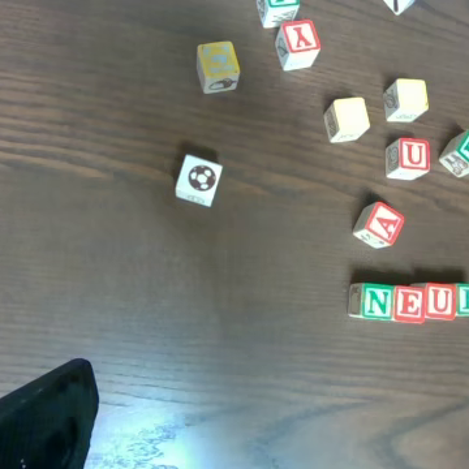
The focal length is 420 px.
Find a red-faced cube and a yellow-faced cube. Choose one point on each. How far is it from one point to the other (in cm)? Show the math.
Red-faced cube: pixel (409, 150), depth ≈ 38.7 cm
Yellow-faced cube: pixel (218, 65), depth ≈ 35.5 cm
Difference across the image ≈ 18.2 cm
Depth difference = 38.7 - 35.5 = 3.2 cm
Straight-line distance = √(difference across the image² + depth difference²) = √(18.2² + 3.2²) = 18.5 cm
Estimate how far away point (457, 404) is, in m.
0.40
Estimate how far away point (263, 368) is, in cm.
35.7
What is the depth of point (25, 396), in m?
0.08
